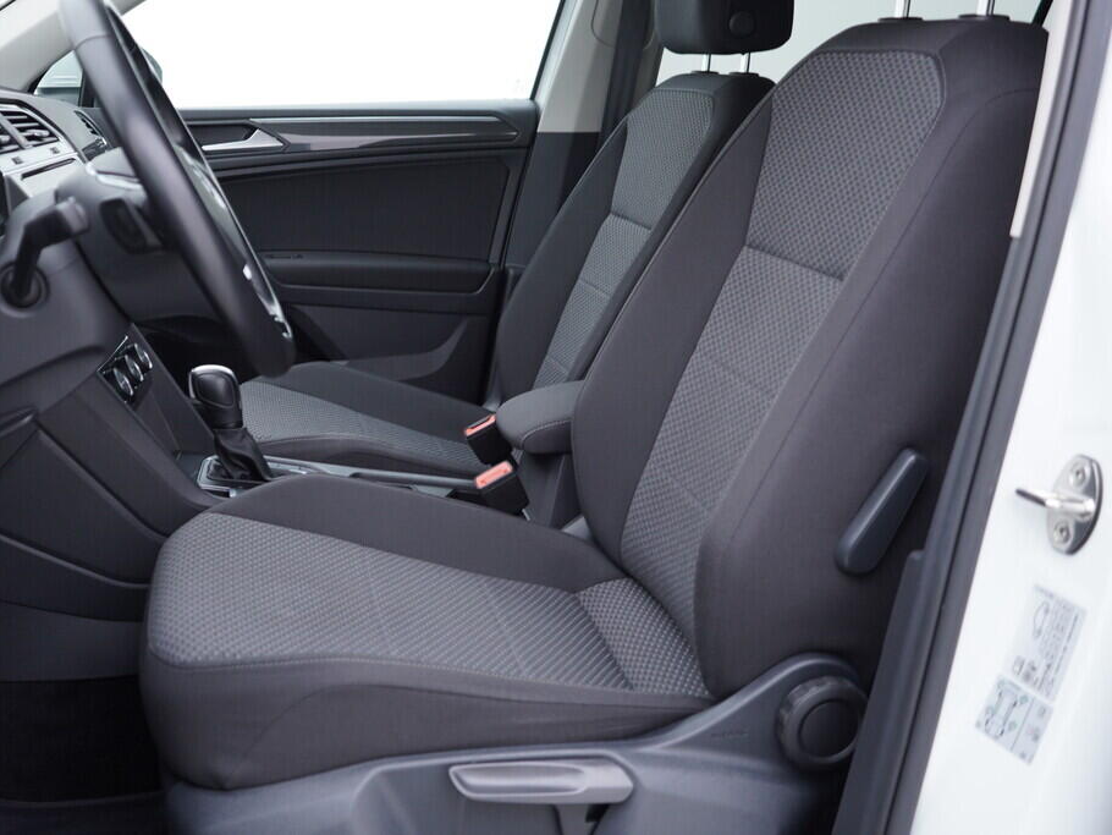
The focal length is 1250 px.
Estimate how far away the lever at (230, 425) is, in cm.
147.7
